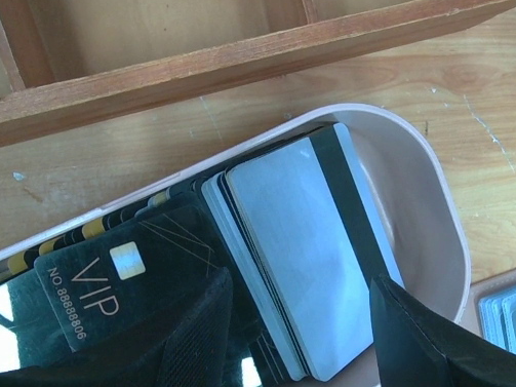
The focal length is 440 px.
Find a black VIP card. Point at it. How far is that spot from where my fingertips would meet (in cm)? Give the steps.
Where the fingertips would meet: at (301, 284), depth ≈ 14.9 cm
Black VIP card: at (115, 276), depth ≈ 14.5 cm
Forward = object depth - fingertip depth = 14.5 - 14.9 = -0.4 cm
Right of the fingertips ≈ -6.1 cm
Down from the fingertips ≈ -0.3 cm
Straight-line distance = √(forward² + right² + down²) = √((-0.4)² + (-6.1)² + (-0.3)²) = 6.1 cm
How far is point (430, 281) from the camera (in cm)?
18.4
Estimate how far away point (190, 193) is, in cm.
15.2
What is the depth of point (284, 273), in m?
0.160
